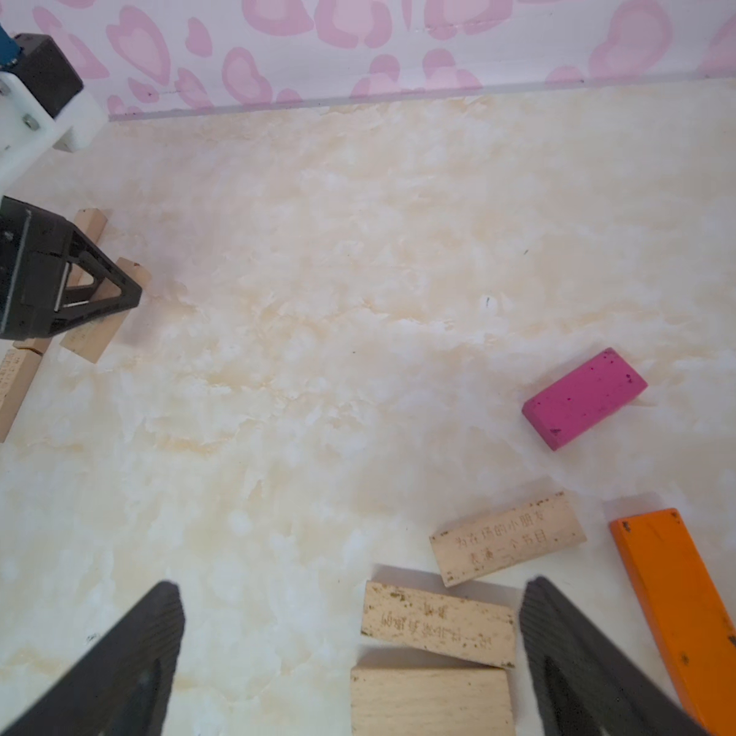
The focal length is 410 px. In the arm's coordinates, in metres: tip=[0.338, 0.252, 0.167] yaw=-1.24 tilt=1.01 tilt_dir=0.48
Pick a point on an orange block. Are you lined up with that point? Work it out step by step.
Orange block: pixel (710, 668)
Going straight down, the gripper lands at: (410, 616)
Gap right in the picture ≈ 0.127 m
Gap up in the picture ≈ -0.018 m
Picture right, in the arm's axes = (cos(yaw), sin(yaw)) = (cos(-1.24), sin(-1.24)) = (0.325, -0.946)
Picture up, in the arm's axes = (-sin(yaw), cos(yaw)) = (0.946, 0.325)
Move = gap right · picture right + gap up · picture up = 0.127 · (0.325, -0.946) + (-0.018) · (0.946, 0.325) = (0.024, -0.126) m
New position = tip + move = (0.338, 0.252) + (0.024, -0.126) = (0.362, 0.126) m
Distance to move = √(0.024² + (-0.126)²) = 0.128 m
Lined up (within 0.02 m)? 0.128 ≥ 0.02, so no
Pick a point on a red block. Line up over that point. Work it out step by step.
Red block: pixel (603, 384)
Going straight down, the gripper lands at: (410, 616)
Gap right in the picture ≈ 0.120 m
Gap up in the picture ≈ 0.108 m
Picture right, in the arm's axes = (cos(yaw), sin(yaw)) = (cos(-1.24), sin(-1.24)) = (0.325, -0.946)
Picture up, in the arm's axes = (-sin(yaw), cos(yaw)) = (0.946, 0.325)
Move = gap right · picture right + gap up · picture up = 0.120 · (0.325, -0.946) + 0.108 · (0.946, 0.325) = (0.141, -0.078) m
New position = tip + move = (0.338, 0.252) + (0.141, -0.078) = (0.479, 0.174) m
Distance to move = √(0.141² + (-0.078)²) = 0.161 m
Lined up before moving (within 0.02 m)? 0.161 ≥ 0.02, so no
